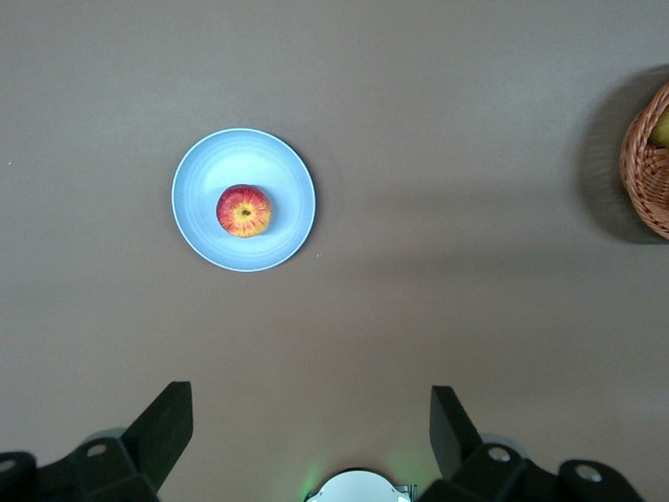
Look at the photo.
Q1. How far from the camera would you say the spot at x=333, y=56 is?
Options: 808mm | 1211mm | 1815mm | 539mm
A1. 539mm

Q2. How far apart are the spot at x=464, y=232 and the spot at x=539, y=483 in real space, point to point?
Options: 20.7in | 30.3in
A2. 20.7in

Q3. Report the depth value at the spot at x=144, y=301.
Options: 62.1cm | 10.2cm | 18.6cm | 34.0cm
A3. 62.1cm

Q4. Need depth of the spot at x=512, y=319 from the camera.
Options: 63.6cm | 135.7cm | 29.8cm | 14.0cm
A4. 63.6cm

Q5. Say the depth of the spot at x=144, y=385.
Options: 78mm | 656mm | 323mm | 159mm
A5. 656mm

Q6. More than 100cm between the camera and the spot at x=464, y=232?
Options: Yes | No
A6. No

